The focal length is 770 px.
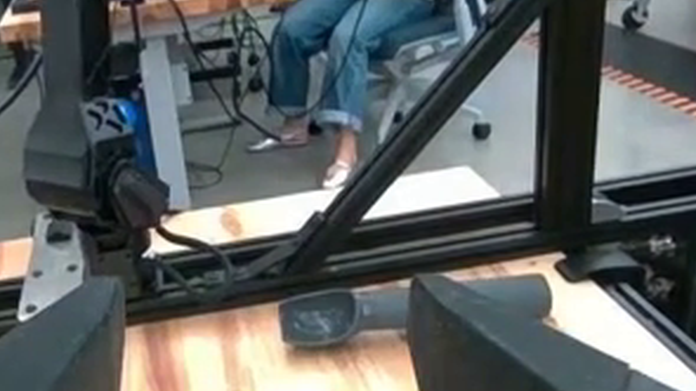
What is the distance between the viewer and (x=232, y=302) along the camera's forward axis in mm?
616

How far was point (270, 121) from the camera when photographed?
10.958 feet

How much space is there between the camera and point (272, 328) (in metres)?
0.595

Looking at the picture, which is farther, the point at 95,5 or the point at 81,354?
the point at 95,5

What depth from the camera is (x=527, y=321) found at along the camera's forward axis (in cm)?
9.4

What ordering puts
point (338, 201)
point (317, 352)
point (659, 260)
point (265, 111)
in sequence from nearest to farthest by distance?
point (317, 352), point (338, 201), point (659, 260), point (265, 111)

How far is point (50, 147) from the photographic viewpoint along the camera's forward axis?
523 mm

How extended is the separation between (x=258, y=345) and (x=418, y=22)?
83.96 inches

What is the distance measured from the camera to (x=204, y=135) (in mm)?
3264

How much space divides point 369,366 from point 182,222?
286mm

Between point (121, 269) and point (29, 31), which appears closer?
point (121, 269)

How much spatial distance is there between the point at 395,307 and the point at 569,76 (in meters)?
0.214

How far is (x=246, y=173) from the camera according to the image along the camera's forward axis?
287.9 cm

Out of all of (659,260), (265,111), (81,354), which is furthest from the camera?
(265,111)

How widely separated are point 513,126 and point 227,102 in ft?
4.228

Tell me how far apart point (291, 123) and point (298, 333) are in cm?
264.5

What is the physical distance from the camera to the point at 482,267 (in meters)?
0.654

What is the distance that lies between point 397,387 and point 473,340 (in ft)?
1.490

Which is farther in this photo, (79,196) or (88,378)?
(79,196)

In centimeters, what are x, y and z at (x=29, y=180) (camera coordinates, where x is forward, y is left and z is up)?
(53.4, 23.5, 1.1)

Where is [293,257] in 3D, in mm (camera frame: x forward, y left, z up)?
(618, 46, -50)

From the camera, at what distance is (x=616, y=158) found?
2.531m

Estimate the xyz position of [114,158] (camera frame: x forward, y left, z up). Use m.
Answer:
(0.542, 0.172, 0.027)
